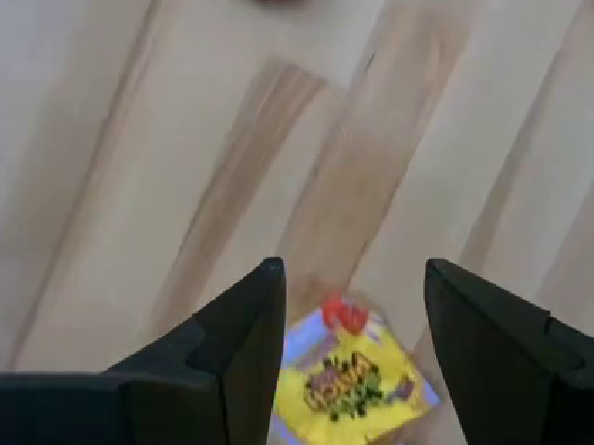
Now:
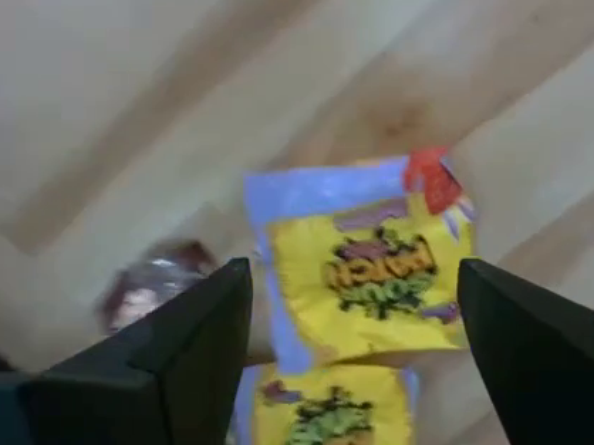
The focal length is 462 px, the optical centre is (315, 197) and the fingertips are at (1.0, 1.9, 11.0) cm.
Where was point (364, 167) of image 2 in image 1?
[298, 326]
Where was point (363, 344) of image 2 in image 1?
[360, 439]
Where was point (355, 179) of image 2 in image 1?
[296, 336]
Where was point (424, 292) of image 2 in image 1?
[378, 385]
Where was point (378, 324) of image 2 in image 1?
[362, 420]
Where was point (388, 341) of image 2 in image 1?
[375, 429]
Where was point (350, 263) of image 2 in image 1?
[319, 389]
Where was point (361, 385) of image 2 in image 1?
out of view
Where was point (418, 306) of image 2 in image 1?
[382, 396]
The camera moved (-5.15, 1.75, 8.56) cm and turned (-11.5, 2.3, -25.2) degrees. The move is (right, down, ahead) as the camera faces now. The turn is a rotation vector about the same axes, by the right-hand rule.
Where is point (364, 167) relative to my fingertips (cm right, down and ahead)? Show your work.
Match in image 1: (298, 326)
Lens distortion: small
With the camera's turn undone = (298, 326) rotated by (11.5, -2.3, 25.2) degrees = (249, 211)
Shift in x = 249 - 364 = -115 px
Pixels from centre = 249 - 315 = -66 px
Depth = (focal length * move right - pixels from centre * move ahead) / shift = (462 * (-5.15) - (-66) * 8.56) / (-115) = (-2379.3 - (-564.96)) / (-115) = -1814.34 / (-115) = 15.8 cm
Right of the camera = (x - centre x) * depth / focal length = (364 - 315) * 15.8 / 462 = 1.7 cm
Down from the camera = (y - centre y) * depth / focal length = (167 - 197) * 15.8 / 462 = -1.0 cm
Offset = (right, down, depth) - fingertips = (1.7, -1.0, 15.8) - (1.0, 1.9, 11.0) = (0.7, -2.9, 4.8) cm
Between the fingers? no
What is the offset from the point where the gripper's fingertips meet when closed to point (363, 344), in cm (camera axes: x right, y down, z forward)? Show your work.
Match in image 1: (360, 439)
Lens distortion: small
With the camera's turn undone = (360, 439) rotated by (11.5, -2.3, 25.2) degrees = (259, 326)
Shift in x = 259 - 363 = -104 px
Pixels from centre = 259 - 315 = -56 px
Depth = (focal length * move right - pixels from centre * move ahead) / shift = (462 * (-5.15) - (-56) * 8.56) / (-104) = (-2379.3 - (-479.36)) / (-104) = -1899.94 / (-104) = 18.3 cm
Right of the camera = (x - centre x) * depth / focal length = (363 - 315) * 18.3 / 462 = 1.9 cm
Down from the camera = (y - centre y) * depth / focal length = (344 - 197) * 18.3 / 462 = 5.8 cm
Offset = (right, down, depth) - fingertips = (1.9, 5.8, 18.3) - (1.0, 1.9, 11.0) = (0.9, 3.9, 7.3) cm
Between the fingers? no
